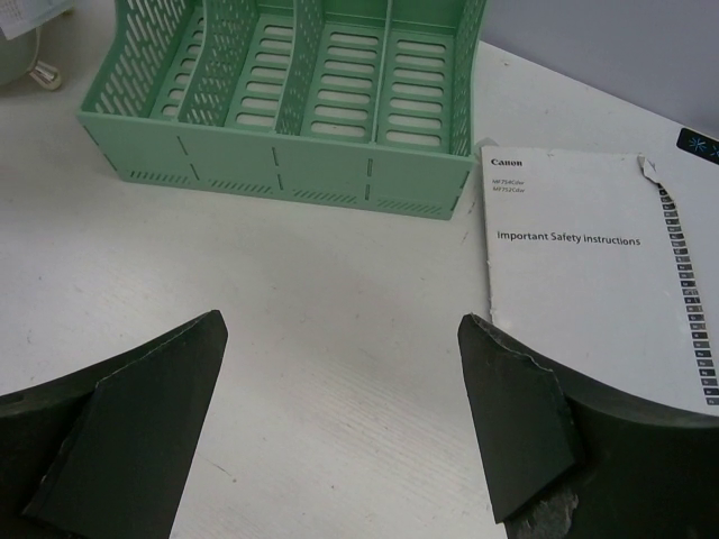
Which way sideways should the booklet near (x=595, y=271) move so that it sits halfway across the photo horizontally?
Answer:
left
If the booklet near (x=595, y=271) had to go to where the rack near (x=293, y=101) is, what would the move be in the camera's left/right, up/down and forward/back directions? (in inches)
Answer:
10.8 to the left, 6.6 up and 1.6 forward
